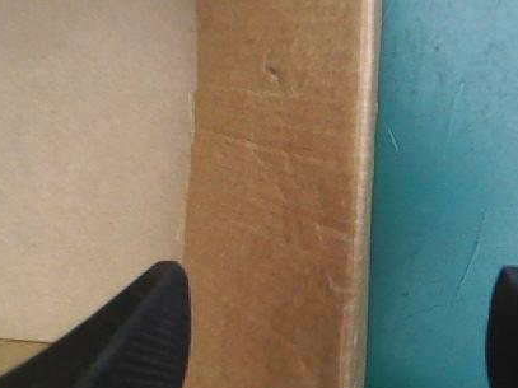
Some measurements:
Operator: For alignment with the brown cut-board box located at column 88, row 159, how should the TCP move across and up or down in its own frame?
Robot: It's 0.110 m left and 0.032 m down.
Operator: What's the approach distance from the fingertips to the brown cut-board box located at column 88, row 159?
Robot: The brown cut-board box located at column 88, row 159: 0.156 m.
